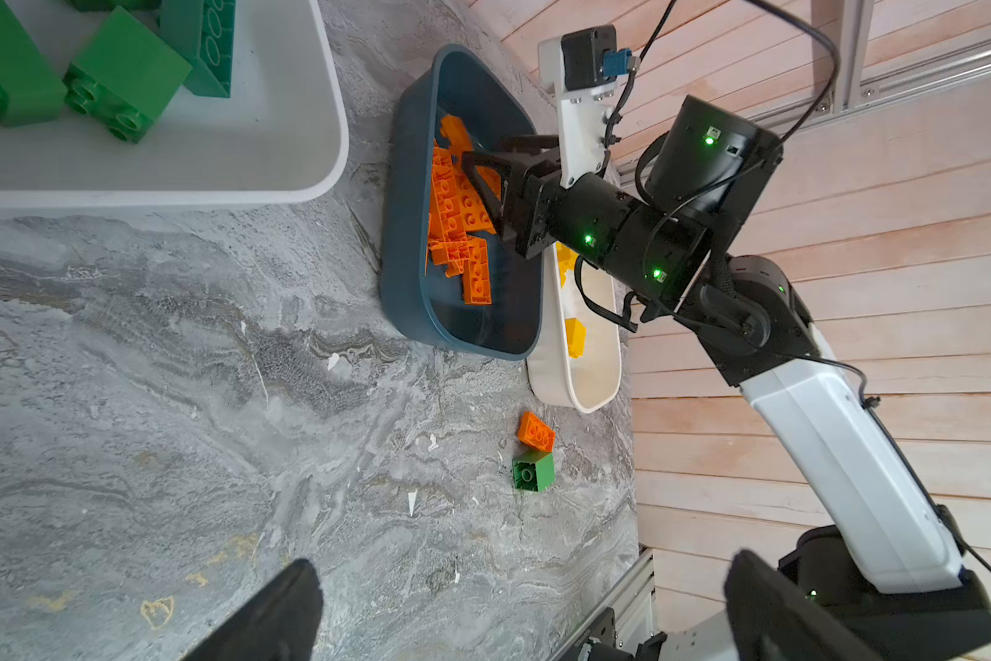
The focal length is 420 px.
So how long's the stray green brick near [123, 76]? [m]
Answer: 0.048
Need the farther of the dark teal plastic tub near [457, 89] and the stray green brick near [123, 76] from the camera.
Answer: dark teal plastic tub
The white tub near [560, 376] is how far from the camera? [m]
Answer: 0.478
